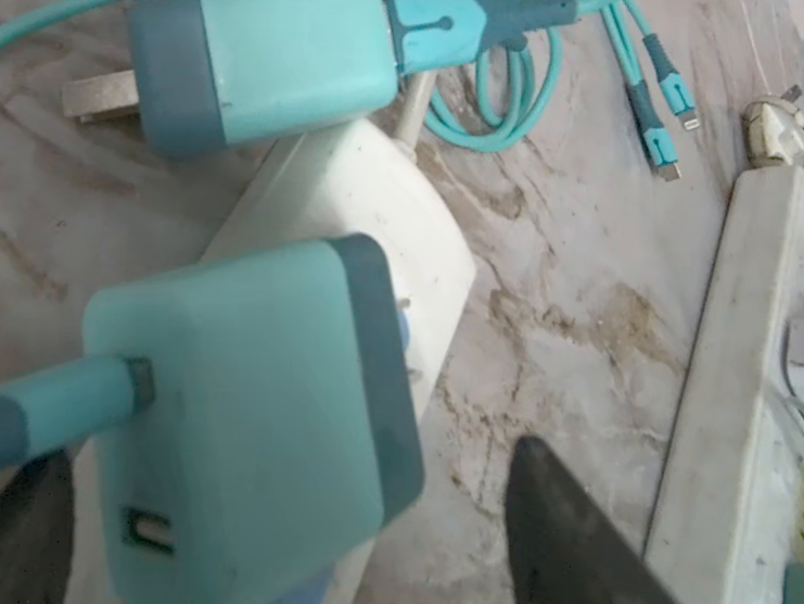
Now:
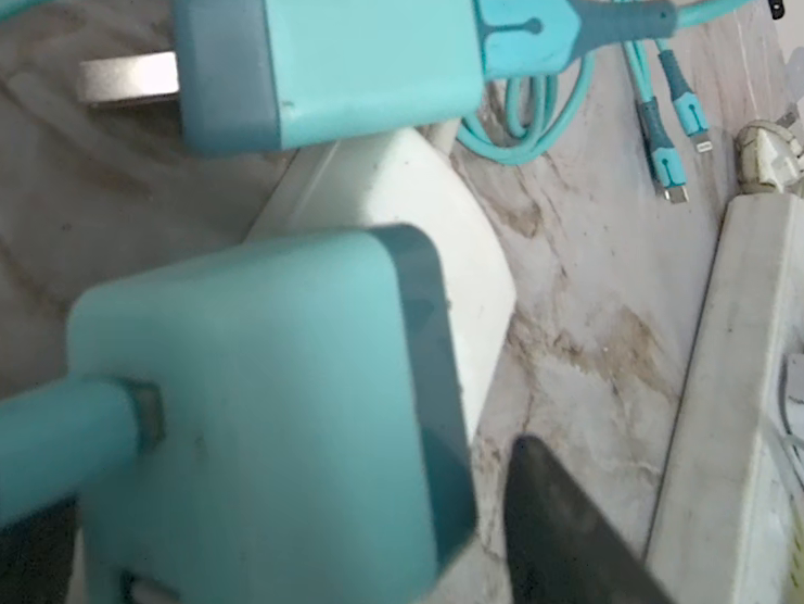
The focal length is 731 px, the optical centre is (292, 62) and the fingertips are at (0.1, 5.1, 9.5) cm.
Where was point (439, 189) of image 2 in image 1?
[392, 175]
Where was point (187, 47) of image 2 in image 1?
[142, 64]
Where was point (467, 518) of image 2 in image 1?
[417, 464]
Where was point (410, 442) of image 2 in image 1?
[358, 401]
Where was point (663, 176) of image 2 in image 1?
[655, 155]
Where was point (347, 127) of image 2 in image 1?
[277, 122]
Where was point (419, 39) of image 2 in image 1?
[337, 43]
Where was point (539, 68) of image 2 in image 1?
[453, 60]
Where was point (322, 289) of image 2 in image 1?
[282, 282]
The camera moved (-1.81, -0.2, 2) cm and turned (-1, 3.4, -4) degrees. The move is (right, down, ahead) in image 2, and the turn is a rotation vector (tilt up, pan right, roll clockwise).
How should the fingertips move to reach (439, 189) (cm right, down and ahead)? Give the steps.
Same point in image 1: (392, 175)
Lens distortion: small
Corrected for the turn = (392, 175) rotated by (1, -3.4, 4) degrees = (340, 166)
Shift in x = 340 - 439 = -99 px
Pixels from centre = 340 - 292 = 48 px
Depth = (focal length · move right - pixels from centre · move ahead) / shift = (731 · (-1.81) - 48 · 2) / (-99) = (-1323.11 - 96) / (-99) = -1419.11 / (-99) = 14.3 cm
Right of the camera ≈ 2.9 cm
Down from the camera ≈ 2.3 cm
From the fingertips = (right, down, depth) - fingertips = (2.9, 2.3, 14.3) - (0.1, 5.1, 9.5) = (2.8, -2.8, 4.8) cm
Between the fingers? no
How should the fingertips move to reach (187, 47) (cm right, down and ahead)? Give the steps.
Same point in image 1: (142, 64)
Lens distortion: small
Corrected for the turn = (142, 64) rotated by (1, -3.4, 4) degrees = (97, 39)
Shift in x = 97 - 187 = -90 px
Pixels from centre = 97 - 292 = -195 px
Depth = (focal length · move right - pixels from centre · move ahead) / shift = (731 · (-1.81) - (-195) · 2) / (-90) = (-1323.11 - (-390)) / (-90) = -933.11 / (-90) = 10.4 cm
Right of the camera = (x - centre x) · depth / focal length = (187 - 292) · 10.4 / 731 = -1.5 cm
Down from the camera = (y - centre y) · depth / focal length = (47 - 62) · 10.4 / 731 = -0.2 cm
From the fingertips = (right, down, depth) - fingertips = (-1.5, -0.2, 10.4) - (0.1, 5.1, 9.5) = (-1.6, -5.3, 0.9) cm
Between the fingers? no
